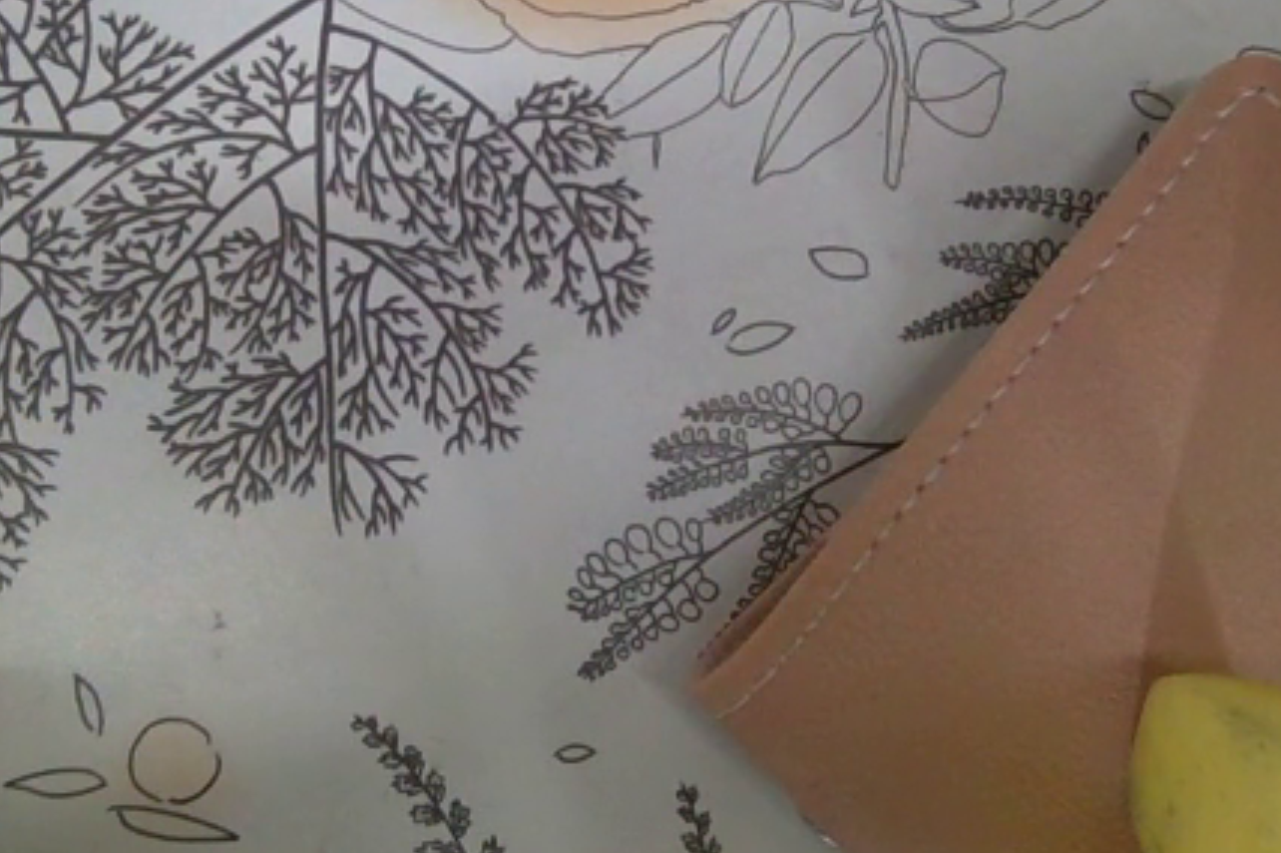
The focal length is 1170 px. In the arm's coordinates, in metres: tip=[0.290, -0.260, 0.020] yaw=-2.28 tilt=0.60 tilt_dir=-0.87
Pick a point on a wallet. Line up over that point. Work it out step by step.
Wallet: pixel (1198, 462)
Spot straight below the gripper: (542, 733)
Error right in the image ≈ 0.053 m
Error up in the image ≈ 0.022 m
Image right, in the arm's axes = (cos(yaw), sin(yaw)) = (cos(-2.28), sin(-2.28)) = (-0.651, -0.759)
Image up, in the arm's axes = (-sin(yaw), cos(yaw)) = (0.759, -0.651)
Move = error right * image right + error up * image up = 0.053 * (-0.651, -0.759) + 0.022 * (0.759, -0.651) = (-0.018, -0.055) m
Target = tip + move = (0.290, -0.260) + (-0.018, -0.055) = (0.272, -0.315) m
Length of the move = sqrt((-0.018)^2 + (-0.055)^2) = 0.058 m
Lined up before the move (within 0.02 m)? 0.058 >= 0.02, so no
